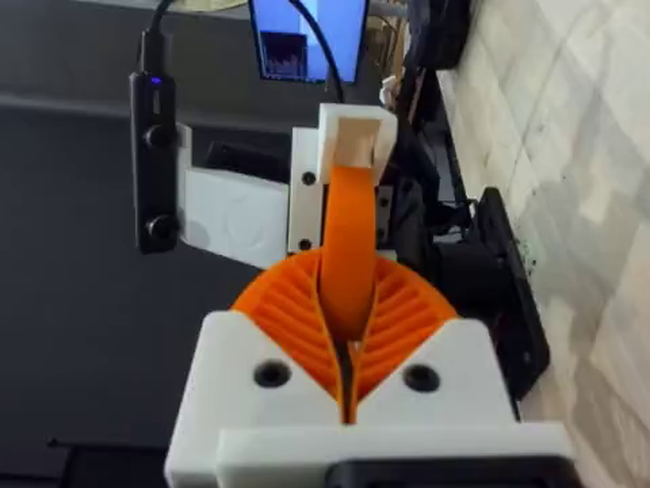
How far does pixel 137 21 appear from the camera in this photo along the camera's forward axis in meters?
3.36

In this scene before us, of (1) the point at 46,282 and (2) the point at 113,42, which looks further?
(2) the point at 113,42

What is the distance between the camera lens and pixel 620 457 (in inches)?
10.88

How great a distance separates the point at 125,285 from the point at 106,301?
12.8 centimetres

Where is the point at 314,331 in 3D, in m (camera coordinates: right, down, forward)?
(-0.003, 0.023, 0.129)

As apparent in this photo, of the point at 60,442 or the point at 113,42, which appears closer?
the point at 60,442

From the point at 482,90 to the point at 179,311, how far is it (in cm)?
218.2

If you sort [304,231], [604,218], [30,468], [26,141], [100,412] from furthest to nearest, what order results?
[26,141], [100,412], [30,468], [604,218], [304,231]

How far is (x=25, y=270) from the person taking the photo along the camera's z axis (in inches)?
101.55

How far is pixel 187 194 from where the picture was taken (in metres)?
0.35

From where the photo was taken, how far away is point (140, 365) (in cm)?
223.3

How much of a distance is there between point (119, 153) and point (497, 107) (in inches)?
130.29

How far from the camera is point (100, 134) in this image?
3493mm

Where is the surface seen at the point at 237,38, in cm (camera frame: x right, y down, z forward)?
(-61.6, -145.2, 348.0)

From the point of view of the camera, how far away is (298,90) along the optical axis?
370.3 centimetres

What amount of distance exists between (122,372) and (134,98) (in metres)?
2.13

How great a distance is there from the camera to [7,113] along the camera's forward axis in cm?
350.5

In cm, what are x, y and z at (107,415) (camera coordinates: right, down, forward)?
(-88.9, 70.2, 204.5)

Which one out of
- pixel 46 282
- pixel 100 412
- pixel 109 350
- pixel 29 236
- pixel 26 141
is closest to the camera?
pixel 100 412

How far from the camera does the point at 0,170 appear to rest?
3.11 m

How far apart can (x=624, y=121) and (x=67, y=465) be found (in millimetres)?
2074

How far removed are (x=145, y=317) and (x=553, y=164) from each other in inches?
92.13

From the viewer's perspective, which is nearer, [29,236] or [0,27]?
[29,236]
